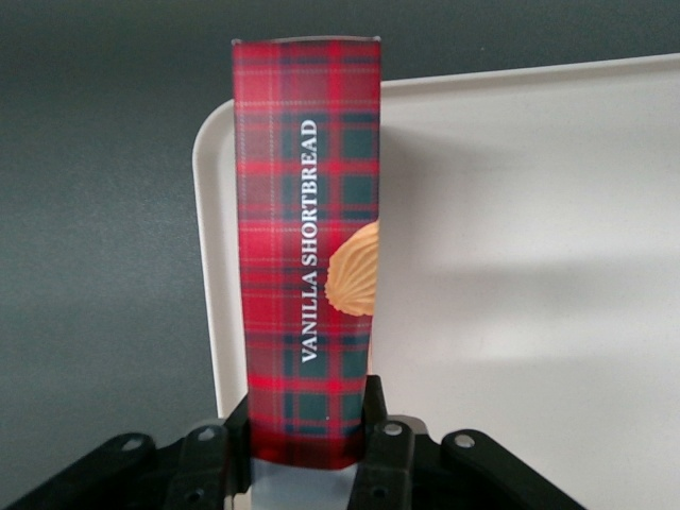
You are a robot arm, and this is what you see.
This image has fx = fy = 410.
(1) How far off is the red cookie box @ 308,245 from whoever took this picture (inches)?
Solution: 4.9 in
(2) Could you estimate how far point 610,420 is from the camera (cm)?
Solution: 23.1 cm
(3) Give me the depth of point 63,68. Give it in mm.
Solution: 230 mm
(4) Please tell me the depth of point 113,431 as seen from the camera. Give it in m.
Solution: 0.237 m
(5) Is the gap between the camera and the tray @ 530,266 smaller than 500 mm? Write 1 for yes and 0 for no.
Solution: 1
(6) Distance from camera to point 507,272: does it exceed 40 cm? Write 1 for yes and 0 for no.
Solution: 0
